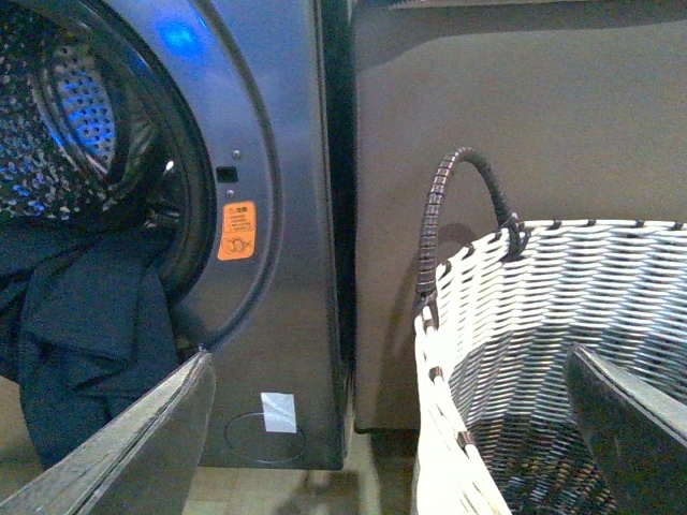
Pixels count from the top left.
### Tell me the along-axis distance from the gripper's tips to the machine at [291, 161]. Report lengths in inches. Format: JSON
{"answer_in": 11.5}

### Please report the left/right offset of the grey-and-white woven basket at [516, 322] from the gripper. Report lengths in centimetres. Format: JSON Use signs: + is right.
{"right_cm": 16.2}

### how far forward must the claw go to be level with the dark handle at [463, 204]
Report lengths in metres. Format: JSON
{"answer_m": 0.309}

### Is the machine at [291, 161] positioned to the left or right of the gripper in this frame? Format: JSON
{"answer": "left"}

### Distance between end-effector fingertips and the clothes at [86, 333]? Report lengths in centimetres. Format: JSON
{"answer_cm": 44.1}

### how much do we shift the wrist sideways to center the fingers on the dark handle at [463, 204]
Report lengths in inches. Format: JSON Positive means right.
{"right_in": 4.2}

